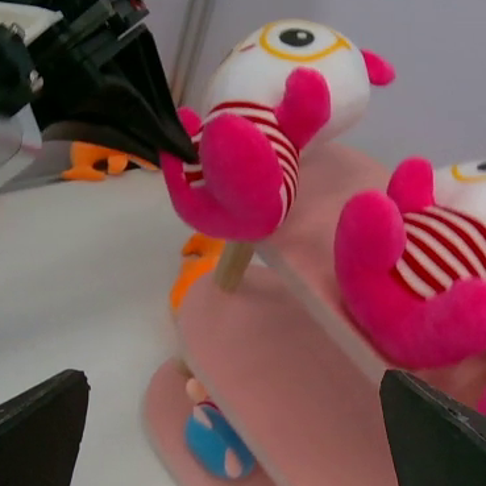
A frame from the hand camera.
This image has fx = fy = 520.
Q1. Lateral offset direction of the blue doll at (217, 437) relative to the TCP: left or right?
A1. Left.

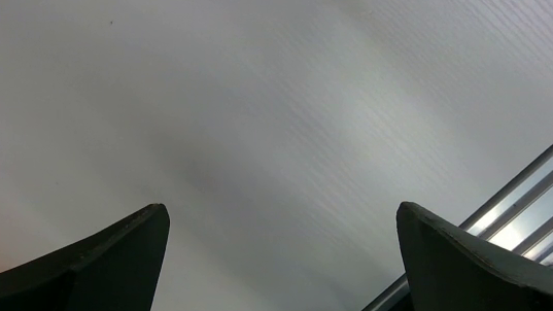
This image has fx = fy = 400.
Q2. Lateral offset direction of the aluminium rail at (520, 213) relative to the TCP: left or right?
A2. Right.

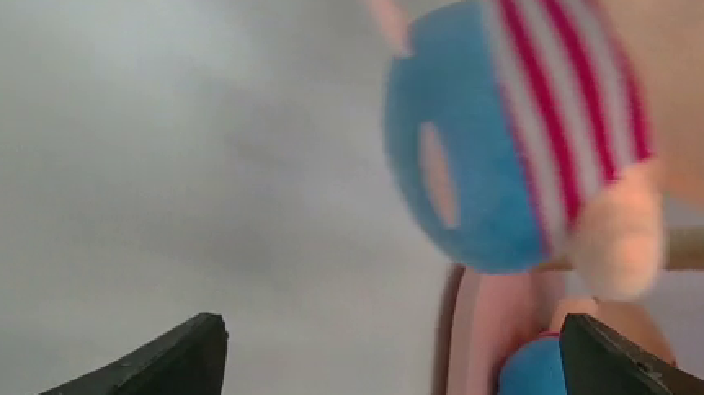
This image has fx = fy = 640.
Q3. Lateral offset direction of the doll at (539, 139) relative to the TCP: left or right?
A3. Right.

